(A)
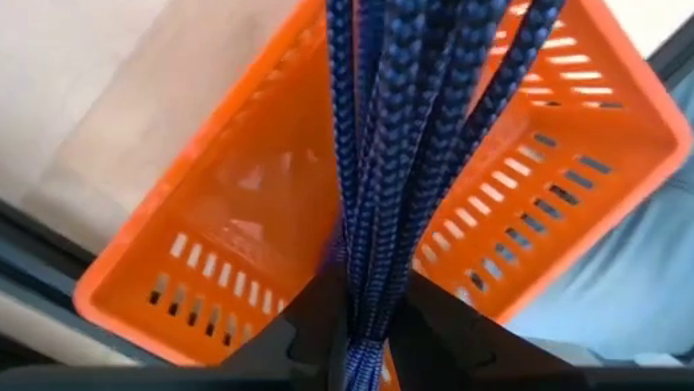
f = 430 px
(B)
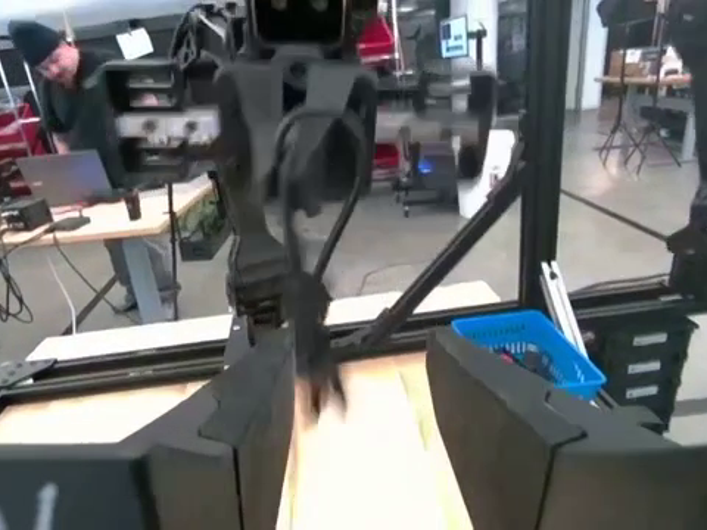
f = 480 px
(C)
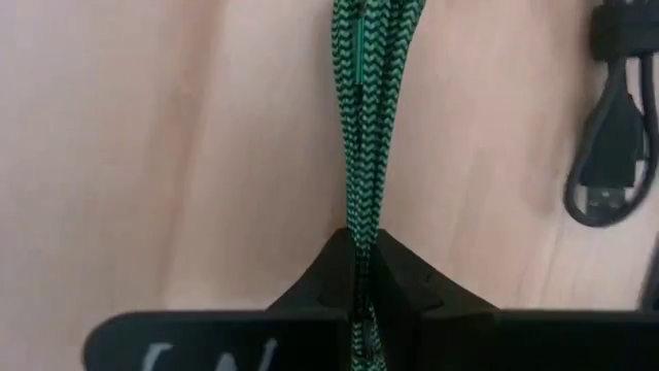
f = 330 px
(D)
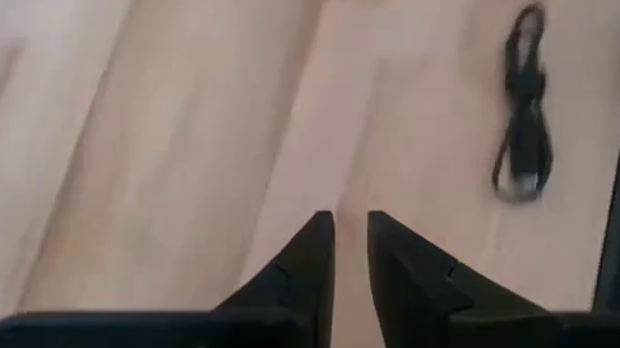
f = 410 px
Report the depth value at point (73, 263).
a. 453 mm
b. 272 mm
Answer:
b. 272 mm
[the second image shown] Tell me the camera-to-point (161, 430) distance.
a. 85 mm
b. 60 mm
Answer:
b. 60 mm
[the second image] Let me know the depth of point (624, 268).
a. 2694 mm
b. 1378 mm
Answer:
a. 2694 mm
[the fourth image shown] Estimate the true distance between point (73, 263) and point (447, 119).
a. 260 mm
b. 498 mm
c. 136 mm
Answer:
a. 260 mm
